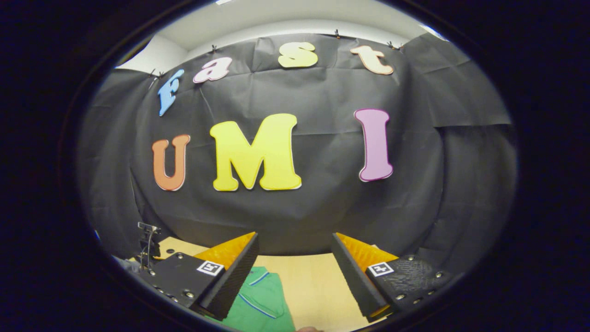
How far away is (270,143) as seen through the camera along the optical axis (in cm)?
52.3

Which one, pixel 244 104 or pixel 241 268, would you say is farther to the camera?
pixel 244 104

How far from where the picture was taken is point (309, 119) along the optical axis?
1.712 ft

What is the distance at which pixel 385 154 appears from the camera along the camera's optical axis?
49.3 cm

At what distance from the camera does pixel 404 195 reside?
496mm

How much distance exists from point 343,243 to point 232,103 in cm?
65.1

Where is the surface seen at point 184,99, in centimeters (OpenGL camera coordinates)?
(-57.7, 41.6, -52.7)

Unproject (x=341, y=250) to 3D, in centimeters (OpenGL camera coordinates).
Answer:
(3.9, -7.7, -10.3)

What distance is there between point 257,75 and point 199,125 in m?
0.368

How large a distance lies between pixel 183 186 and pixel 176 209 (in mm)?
146

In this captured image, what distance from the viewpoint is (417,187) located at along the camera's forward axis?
0.486 m

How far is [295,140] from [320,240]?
1.483 feet

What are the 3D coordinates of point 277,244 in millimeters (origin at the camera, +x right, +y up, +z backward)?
(-72, -343, -531)

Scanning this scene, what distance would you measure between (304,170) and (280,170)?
0.085 metres

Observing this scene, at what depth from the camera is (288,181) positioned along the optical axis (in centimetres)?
51.7

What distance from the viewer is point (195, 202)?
51.9cm

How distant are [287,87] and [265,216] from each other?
59.3 centimetres

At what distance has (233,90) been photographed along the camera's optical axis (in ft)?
1.752

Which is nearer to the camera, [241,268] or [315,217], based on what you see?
[241,268]

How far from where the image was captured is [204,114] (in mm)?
533
